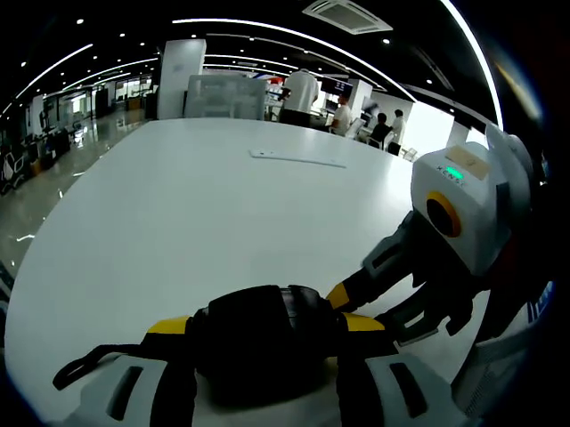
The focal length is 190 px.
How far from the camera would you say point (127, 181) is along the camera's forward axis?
0.261 m

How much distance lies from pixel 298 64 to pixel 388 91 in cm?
292.2

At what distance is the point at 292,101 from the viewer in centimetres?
219.8

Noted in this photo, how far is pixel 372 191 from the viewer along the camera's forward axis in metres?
0.437

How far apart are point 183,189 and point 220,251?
0.146 meters

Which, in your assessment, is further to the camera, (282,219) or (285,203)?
(285,203)

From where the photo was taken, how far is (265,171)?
15.00 inches

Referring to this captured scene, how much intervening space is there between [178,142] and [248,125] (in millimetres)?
381

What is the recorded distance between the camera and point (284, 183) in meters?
0.353

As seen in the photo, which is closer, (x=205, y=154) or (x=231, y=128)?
(x=205, y=154)

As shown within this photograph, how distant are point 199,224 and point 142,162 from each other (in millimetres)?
260

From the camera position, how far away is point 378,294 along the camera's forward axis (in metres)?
0.138

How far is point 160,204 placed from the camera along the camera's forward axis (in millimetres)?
236

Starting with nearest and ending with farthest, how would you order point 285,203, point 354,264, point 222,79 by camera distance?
point 354,264
point 285,203
point 222,79

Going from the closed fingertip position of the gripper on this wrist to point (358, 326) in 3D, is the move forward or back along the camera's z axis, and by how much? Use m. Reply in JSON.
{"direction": "back", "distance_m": 0.035}

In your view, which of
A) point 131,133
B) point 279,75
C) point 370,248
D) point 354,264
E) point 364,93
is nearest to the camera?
point 354,264

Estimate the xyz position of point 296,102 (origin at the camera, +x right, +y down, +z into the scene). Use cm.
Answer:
(27.0, -165.3, 218.0)

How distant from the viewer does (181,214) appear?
23.0cm

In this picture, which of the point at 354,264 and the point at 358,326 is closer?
the point at 358,326

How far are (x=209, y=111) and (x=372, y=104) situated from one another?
4.991 meters

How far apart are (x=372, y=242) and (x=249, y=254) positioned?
193mm

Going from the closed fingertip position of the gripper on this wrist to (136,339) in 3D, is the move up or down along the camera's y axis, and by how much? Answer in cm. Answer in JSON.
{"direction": "down", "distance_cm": 3.8}

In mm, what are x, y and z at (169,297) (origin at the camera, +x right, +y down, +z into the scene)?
(-98, 68, 144)

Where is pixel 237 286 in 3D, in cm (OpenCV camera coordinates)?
(-3.8, 6.0, 17.2)

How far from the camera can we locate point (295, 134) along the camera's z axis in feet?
2.452

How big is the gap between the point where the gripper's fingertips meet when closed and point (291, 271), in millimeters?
85

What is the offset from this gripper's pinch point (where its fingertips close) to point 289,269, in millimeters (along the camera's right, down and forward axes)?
(11, -9, 86)
